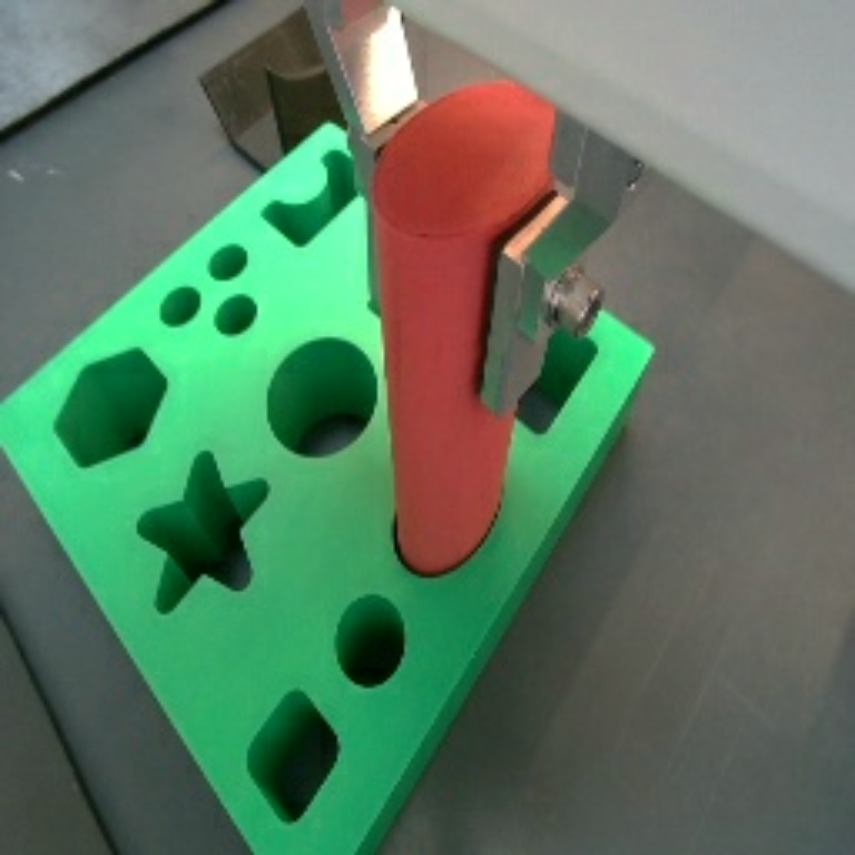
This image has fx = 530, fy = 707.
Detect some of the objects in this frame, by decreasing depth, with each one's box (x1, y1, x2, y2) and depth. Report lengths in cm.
dark metal bracket: [200, 7, 344, 170], 33.3 cm
green shape sorting board: [0, 127, 651, 855], 23.8 cm

